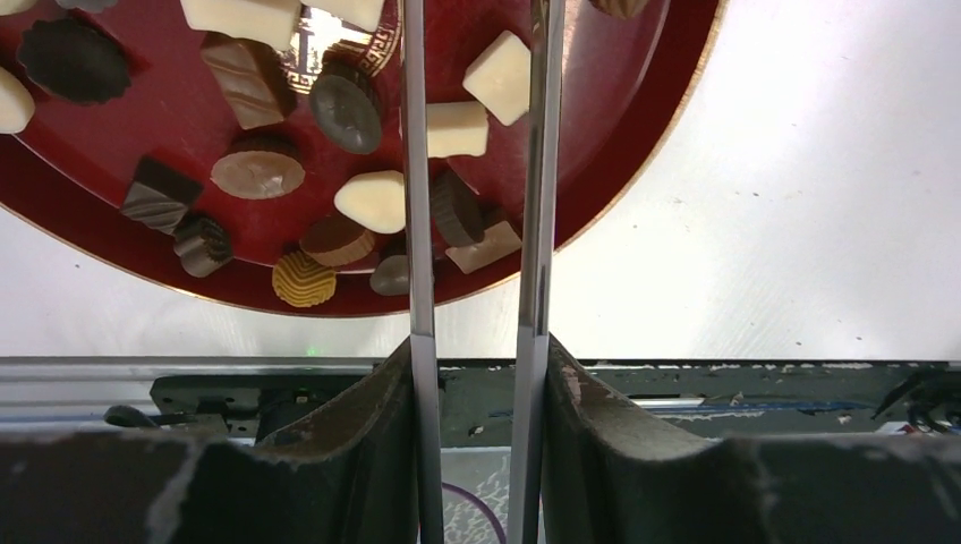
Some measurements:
Would the red plate at (x=171, y=121) get closer to the centre if the camera's view shifted left?
Answer:
Yes.
From the point of view of a person staring straight into this camera, is the red plate at (x=171, y=121) toward their right or left?
Answer:
Right.
